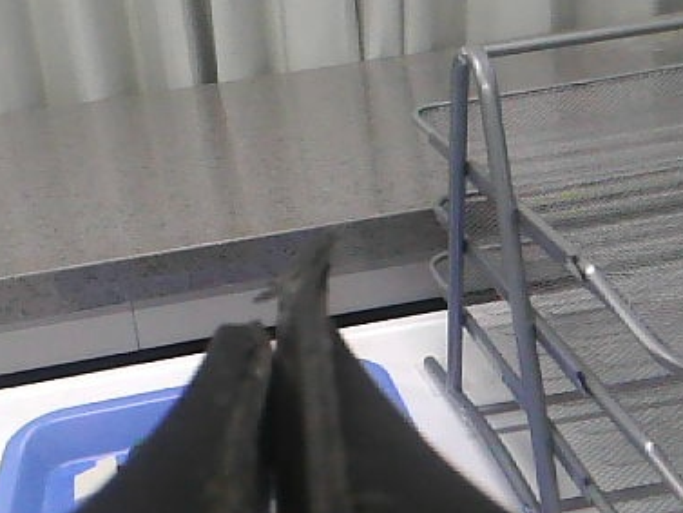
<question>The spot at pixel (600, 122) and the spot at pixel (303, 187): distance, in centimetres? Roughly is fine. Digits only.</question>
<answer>26</answer>
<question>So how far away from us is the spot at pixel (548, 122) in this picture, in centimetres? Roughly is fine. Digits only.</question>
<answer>68</answer>
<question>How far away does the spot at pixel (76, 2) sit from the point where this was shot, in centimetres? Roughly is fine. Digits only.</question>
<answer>113</answer>
